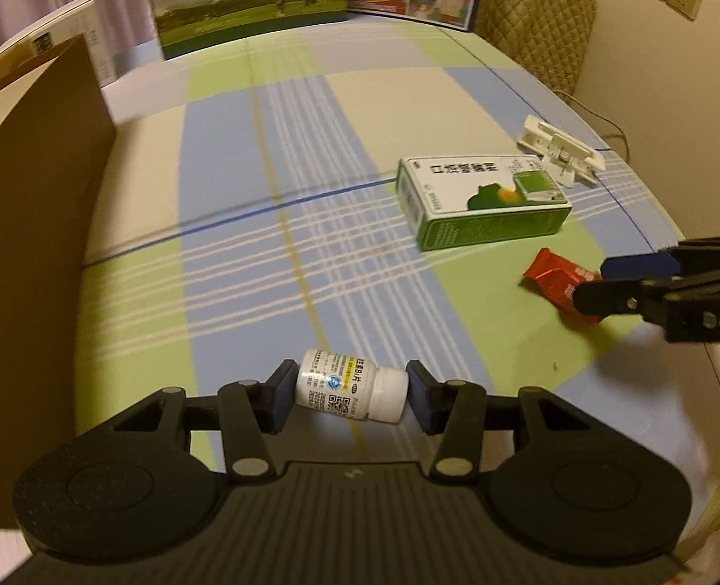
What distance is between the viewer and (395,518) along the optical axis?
4.7 centimetres

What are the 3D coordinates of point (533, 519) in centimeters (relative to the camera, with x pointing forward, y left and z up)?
(4.2, -2.8, -3.7)

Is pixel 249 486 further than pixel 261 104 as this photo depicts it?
No

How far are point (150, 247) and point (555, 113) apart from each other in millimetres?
413

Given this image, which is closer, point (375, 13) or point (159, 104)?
point (159, 104)

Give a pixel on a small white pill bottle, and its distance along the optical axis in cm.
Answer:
[350, 392], 13.2 cm

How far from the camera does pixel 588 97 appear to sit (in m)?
0.641

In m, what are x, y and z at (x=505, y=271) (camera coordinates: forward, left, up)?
(0.200, -0.089, 0.012)

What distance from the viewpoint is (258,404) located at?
9.6 centimetres

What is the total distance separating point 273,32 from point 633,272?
0.476 m

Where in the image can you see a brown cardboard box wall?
(40, 247)

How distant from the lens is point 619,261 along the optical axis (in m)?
0.175

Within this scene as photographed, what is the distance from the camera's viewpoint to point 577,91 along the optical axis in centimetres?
66.3

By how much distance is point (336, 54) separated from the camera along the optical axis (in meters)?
0.325

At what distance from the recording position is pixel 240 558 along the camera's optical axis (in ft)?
0.122

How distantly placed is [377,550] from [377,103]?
1.030ft

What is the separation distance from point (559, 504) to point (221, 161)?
0.266 metres

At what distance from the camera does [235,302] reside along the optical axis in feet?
0.586

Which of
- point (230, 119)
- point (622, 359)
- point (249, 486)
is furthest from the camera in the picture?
point (230, 119)
